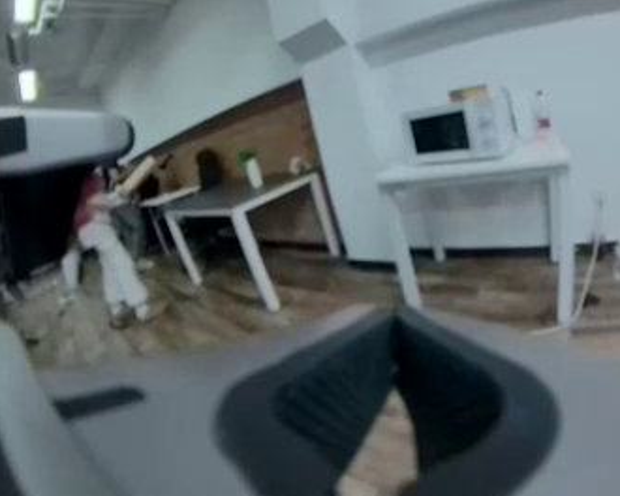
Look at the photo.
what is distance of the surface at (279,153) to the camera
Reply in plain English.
The surface at (279,153) is at a depth of 234.3 centimetres.

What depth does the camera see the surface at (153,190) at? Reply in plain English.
From where the picture was taken, the surface at (153,190) is about 432.4 centimetres away.

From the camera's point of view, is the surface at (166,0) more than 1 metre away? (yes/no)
Yes

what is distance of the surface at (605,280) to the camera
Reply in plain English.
From the lens, the surface at (605,280) is about 94.5 centimetres away.

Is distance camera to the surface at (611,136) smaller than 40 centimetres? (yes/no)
No

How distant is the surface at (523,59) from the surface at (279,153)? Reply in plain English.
A string stretched from the surface at (279,153) to the surface at (523,59) would measure 195.4 centimetres.

